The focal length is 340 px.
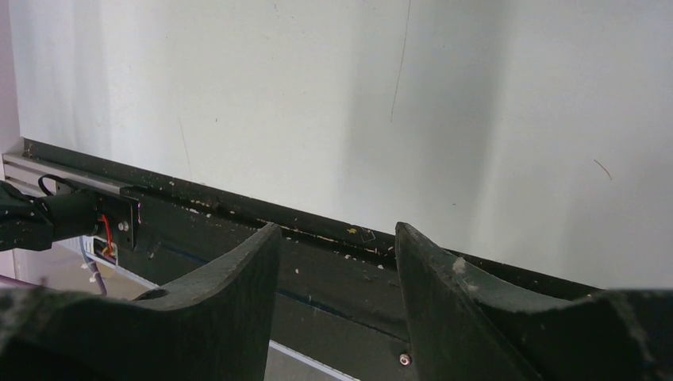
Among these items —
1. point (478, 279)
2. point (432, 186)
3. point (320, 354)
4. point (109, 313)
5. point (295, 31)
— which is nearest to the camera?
point (109, 313)

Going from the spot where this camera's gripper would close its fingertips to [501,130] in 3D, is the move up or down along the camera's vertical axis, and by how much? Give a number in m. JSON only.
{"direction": "up", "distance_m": 0.061}

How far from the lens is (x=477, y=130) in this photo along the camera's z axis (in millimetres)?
248

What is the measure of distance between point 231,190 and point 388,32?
0.226 meters

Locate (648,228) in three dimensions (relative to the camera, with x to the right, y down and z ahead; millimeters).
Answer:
(193, 23, 210)

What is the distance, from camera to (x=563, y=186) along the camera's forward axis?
228 mm

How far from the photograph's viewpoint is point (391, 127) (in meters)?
0.278

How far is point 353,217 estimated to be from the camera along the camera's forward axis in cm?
30.8

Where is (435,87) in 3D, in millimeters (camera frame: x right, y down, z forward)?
(73, -79, 258)

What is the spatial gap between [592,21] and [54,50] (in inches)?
25.85

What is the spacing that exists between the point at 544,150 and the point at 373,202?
13.3 centimetres

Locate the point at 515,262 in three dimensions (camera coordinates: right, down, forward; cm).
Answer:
(13.0, 5.2, 25.0)

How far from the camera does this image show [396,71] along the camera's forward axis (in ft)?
0.884

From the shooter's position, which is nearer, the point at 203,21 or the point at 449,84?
the point at 449,84

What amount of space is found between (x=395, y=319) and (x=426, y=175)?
5.06 inches

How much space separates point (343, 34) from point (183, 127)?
0.220 m

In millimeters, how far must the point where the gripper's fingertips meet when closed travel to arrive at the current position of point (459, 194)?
145

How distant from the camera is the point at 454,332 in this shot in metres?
0.077

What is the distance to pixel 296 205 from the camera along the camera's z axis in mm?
334

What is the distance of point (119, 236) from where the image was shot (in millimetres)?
471

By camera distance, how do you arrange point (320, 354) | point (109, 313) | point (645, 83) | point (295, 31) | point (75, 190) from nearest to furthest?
point (109, 313), point (645, 83), point (295, 31), point (320, 354), point (75, 190)

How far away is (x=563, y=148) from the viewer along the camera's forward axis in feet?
0.738

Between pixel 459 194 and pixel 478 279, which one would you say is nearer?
pixel 478 279

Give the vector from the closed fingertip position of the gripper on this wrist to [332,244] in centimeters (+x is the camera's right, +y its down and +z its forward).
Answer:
(-0.6, 3.2, 17.6)

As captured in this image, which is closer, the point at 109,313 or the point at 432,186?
the point at 109,313

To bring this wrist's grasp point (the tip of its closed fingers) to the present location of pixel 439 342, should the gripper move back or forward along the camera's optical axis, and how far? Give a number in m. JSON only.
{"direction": "back", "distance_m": 0.062}

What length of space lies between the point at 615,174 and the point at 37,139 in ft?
2.523
